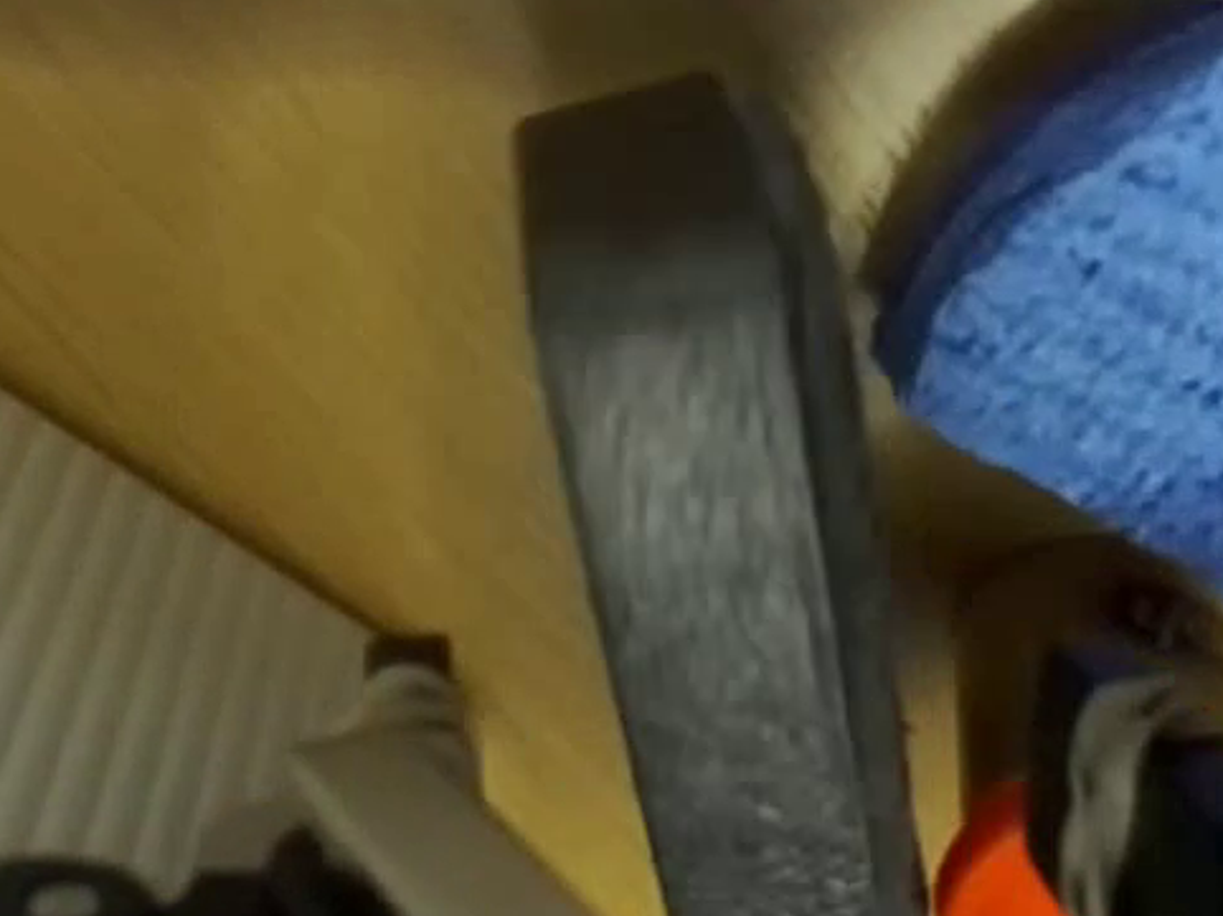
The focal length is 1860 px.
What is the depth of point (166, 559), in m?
0.268
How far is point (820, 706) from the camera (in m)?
0.175
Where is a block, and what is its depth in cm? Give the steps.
Position in the image: (709, 529)
Edge pixels: (599, 635), (887, 576)
Size in pixels = √((887 - 599)² + (635 - 576)²) = 294 px
Actual size ≈ 2.8 cm
Depth = focal length · actual size / size in pixels = 1860 · 2.8 / 294 = 17.7 cm
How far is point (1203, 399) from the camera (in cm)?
20.7
